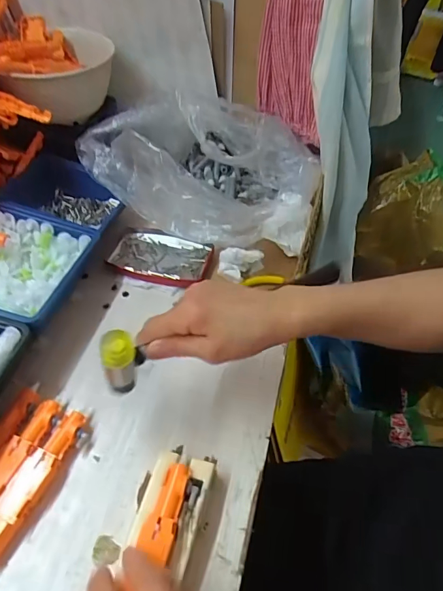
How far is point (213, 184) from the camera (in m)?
0.50
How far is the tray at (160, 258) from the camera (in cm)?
52.2
